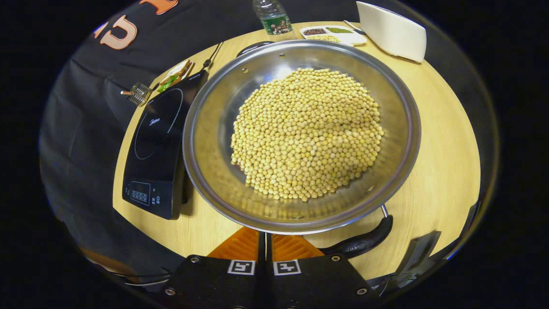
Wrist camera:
Does pixel 314,230 sit beyond the 200 millimetres mark from the camera? Answer: No
What distance separates pixel 213,103 from the camera? Answer: Approx. 210 millimetres
how much behind pixel 312,193 is pixel 303,86 Answer: Approx. 44 millimetres
What distance is pixel 247,165 from the camera at? Answer: Approx. 197 millimetres
What depth would a depth sensor at the camera report for pixel 234,137? Answer: Approx. 218 millimetres
Is the camera more than 400 millimetres away from pixel 155,177? Answer: No
